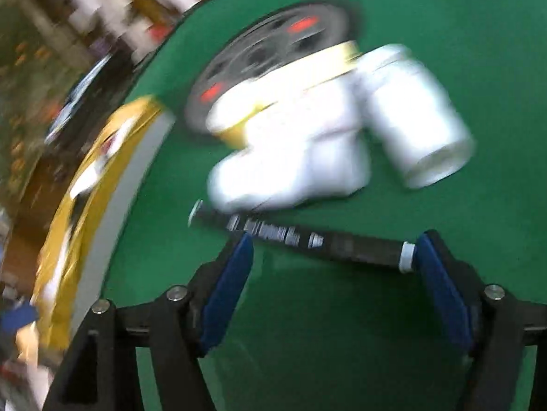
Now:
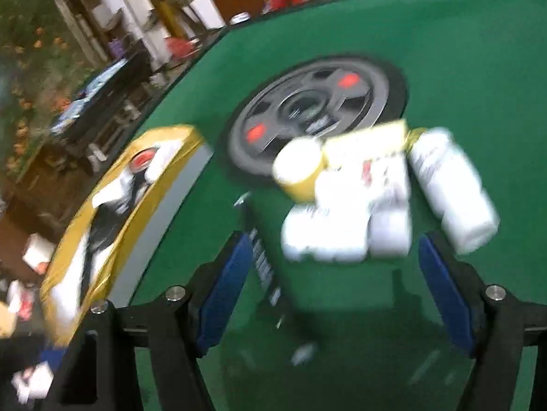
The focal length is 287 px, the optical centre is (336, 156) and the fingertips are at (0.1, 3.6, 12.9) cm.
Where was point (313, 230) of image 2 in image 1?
[247, 176]
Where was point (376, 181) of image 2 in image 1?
[314, 110]
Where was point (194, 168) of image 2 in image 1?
[154, 138]
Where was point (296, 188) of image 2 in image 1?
[228, 133]
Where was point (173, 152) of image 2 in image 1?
[131, 125]
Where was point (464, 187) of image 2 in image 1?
[416, 101]
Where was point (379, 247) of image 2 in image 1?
[319, 186]
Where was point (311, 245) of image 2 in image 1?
[245, 192]
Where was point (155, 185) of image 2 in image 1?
[114, 159]
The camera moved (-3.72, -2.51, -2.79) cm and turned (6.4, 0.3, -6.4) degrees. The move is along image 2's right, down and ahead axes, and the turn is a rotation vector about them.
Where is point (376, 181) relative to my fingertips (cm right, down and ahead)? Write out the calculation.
Same point in image 1: (314, 110)
Lens distortion: small
Without the rotation = (314, 110) rotated by (-6.4, -0.3, 6.4) degrees = (316, 140)
Disparity in x = 316 - 376 = -60 px
Pixels from centre = 316 - 336 = -20 px
Depth = (focal length × move right - pixels from centre × move ahead) / disparity = (287 × (-3.72) - (-20) × (-2.79)) / (-60) = (-1067.64 - 55.8) / (-60) = -1123.44 / (-60) = 18.7 cm
Right of the camera = (x - centre x) × depth / focal length = (376 - 336) × 18.7 / 287 = 2.6 cm
Down from the camera = (y - centre y) × depth / focal length = (181 - 156) × 18.7 / 287 = 1.6 cm
Offset = (right, down, depth) - fingertips = (2.6, 1.6, 18.7) - (0.1, 3.6, 12.9) = (2.5, -2.0, 5.8) cm
Between the fingers? no
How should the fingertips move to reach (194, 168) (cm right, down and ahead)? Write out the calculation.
Same point in image 1: (154, 138)
Lens distortion: too large to triangulate
Depth by eye ≈ 29.7 cm
Right of the camera ≈ -16.2 cm
Down from the camera ≈ 1.4 cm
Offset = (right, down, depth) - fingertips = (-16.2, 1.4, 29.7) - (0.1, 3.6, 12.9) = (-16.3, -2.2, 16.8) cm
Between the fingers? no
